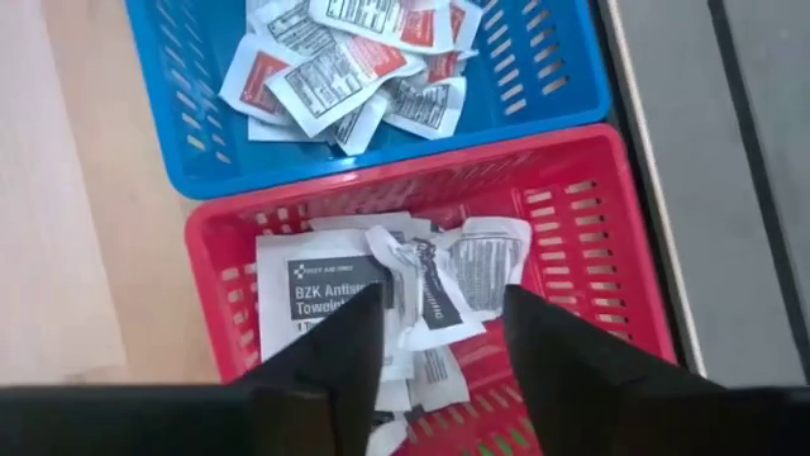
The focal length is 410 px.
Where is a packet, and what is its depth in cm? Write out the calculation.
Pixel: (406, 24)
Edges: (330, 27), (449, 27)
Apparent size = 449 - 330 = 119 px
Physical size ≈ 5.2 cm
Depth = focal length * physical size / apparent size = 410 * 5.2 / 119 = 17.9 cm
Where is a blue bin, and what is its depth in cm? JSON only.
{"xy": [538, 93], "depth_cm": 17.8}
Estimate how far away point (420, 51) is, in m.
0.176
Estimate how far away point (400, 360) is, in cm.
14.6
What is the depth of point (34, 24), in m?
0.156
